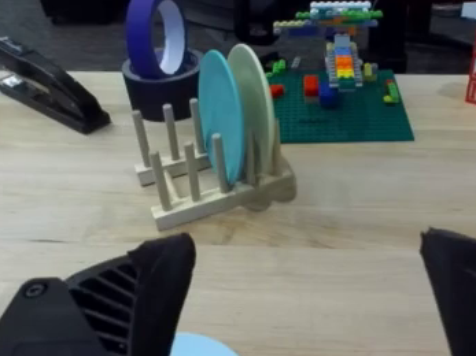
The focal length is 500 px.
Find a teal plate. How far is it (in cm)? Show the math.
Position in the image: (218, 88)
Edges: (212, 51), (230, 184)
Span in the image = sqrt((230 - 212)^2 + (184 - 51)^2) = 134 px
True span: about 11.0 cm
Depth = focal length * true span / span in the image = 500 * 11.0 / 134 = 41.0 cm
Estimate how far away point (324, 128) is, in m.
0.531
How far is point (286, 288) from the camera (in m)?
0.369
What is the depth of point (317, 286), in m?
0.370
